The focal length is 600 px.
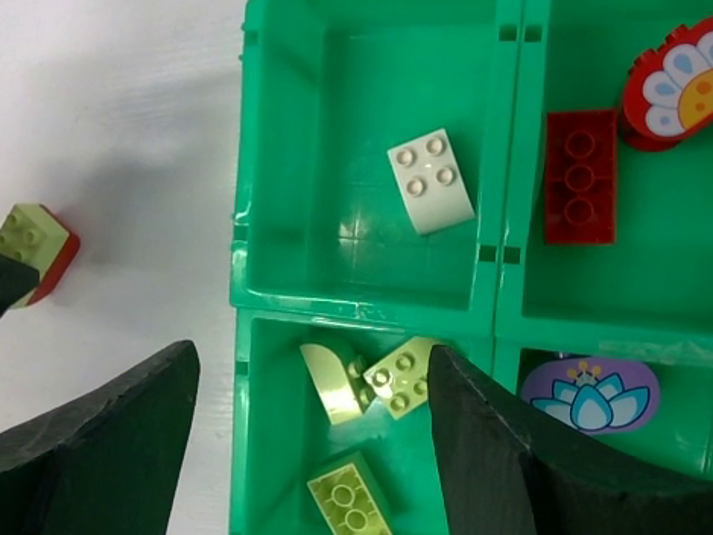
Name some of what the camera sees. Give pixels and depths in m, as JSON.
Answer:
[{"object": "cream curved-top brick", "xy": [429, 180], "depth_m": 0.305}, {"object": "green tray", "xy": [240, 248], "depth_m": 0.271}, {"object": "red brick", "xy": [61, 263], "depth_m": 0.379}]

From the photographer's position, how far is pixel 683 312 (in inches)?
11.75

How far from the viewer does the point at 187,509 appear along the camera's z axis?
15.09 inches

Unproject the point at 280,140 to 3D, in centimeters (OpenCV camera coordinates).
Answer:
(-3.7, -6.2, 29.2)

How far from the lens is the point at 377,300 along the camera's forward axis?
266 millimetres

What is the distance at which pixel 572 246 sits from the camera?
0.308m

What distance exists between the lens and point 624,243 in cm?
30.4

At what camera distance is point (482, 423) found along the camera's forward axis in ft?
0.308

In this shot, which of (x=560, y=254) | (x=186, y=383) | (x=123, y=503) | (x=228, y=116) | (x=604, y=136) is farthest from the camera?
(x=228, y=116)

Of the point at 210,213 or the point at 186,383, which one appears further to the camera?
the point at 210,213

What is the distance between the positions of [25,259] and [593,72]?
1.097ft

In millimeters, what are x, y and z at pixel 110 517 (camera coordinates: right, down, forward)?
(-39, 40, 91)

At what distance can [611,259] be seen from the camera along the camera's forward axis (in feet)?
1.001

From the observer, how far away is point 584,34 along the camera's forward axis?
302 millimetres

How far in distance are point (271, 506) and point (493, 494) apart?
261 mm

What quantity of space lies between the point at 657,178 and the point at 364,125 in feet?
0.499

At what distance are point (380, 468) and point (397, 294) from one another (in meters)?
0.114

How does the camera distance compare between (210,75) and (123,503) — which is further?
(210,75)
